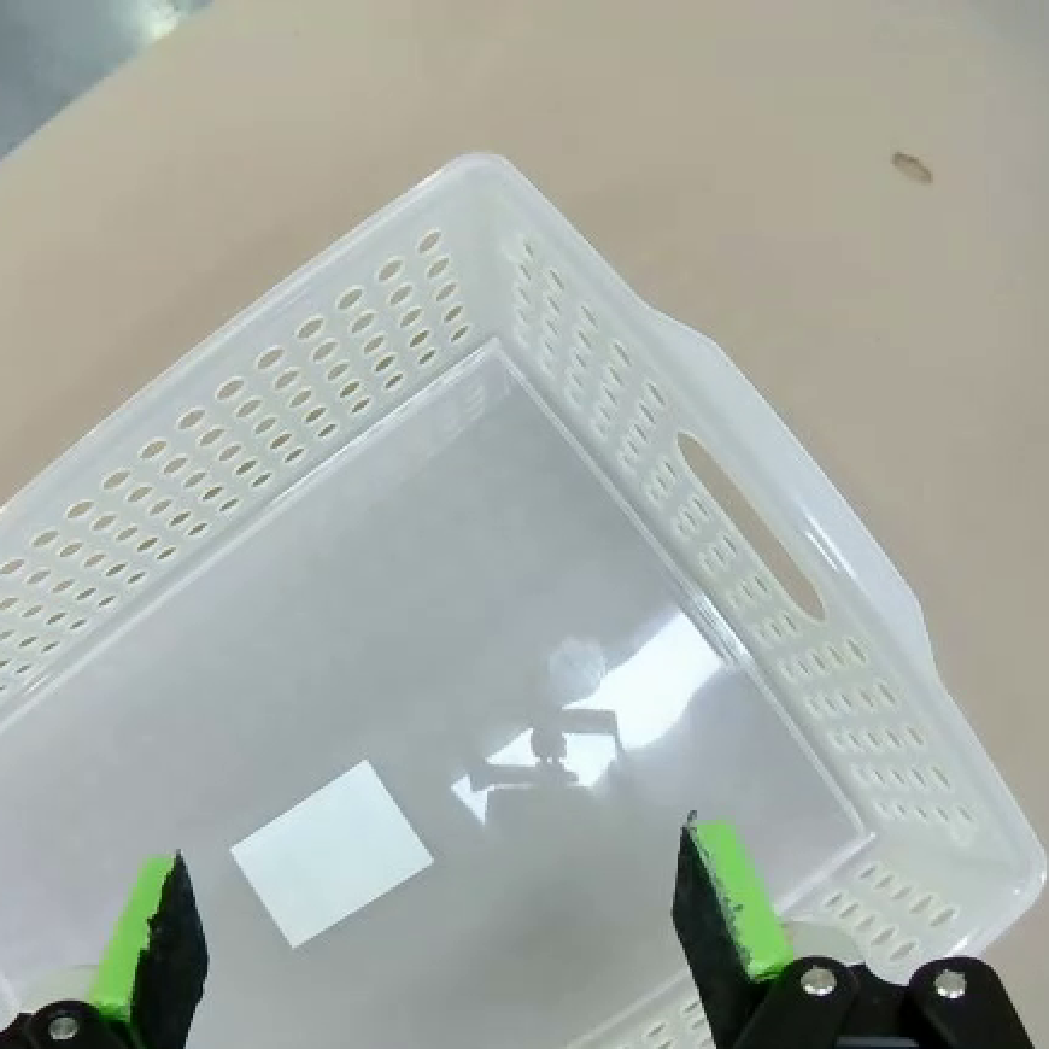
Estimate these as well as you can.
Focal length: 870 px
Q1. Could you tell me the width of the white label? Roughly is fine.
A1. The width across the white label works out to 3 centimeters.

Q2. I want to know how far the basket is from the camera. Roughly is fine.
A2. The camera is separated from the basket by 23 centimeters.

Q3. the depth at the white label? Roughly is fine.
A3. From the viewpoint of this photo, the white label is 24 centimeters away.

